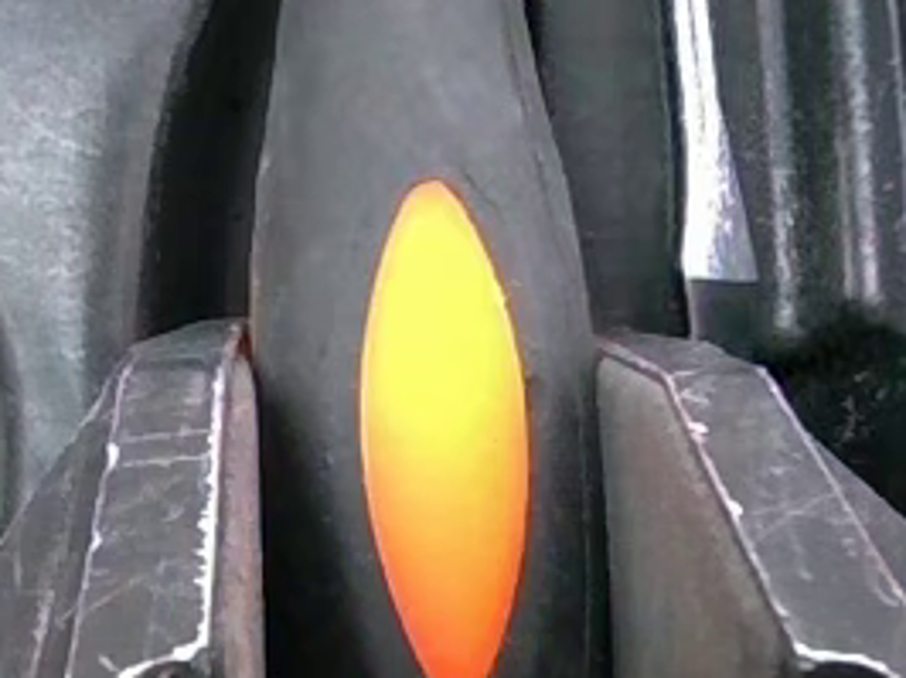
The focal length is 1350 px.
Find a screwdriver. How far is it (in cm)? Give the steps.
Pixel: (393, 339)
Edges: (264, 156), (549, 139)
Span in pixels = √((549 − 264)² + (156 − 139)²) = 286 px
True span ≈ 1.9 cm
Depth = focal length × true span ÷ span in pixels = 1350 × 1.9 ÷ 286 = 9.0 cm
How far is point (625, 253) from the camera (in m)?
0.114
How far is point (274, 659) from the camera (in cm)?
8.4
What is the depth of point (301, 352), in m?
0.085
